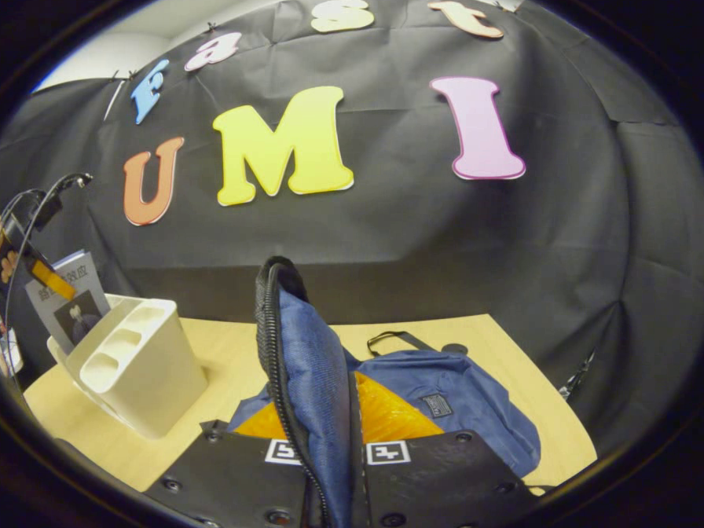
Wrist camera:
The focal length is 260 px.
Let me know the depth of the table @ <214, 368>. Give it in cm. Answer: Roughly 42.5 centimeters.
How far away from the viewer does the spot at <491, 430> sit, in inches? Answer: Approximately 6.7 inches.
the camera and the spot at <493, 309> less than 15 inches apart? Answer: No.
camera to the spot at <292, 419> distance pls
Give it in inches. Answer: I'd say 2.9 inches.
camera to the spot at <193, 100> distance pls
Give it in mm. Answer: Looks like 499 millimeters.
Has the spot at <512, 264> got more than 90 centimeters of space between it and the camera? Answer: No.
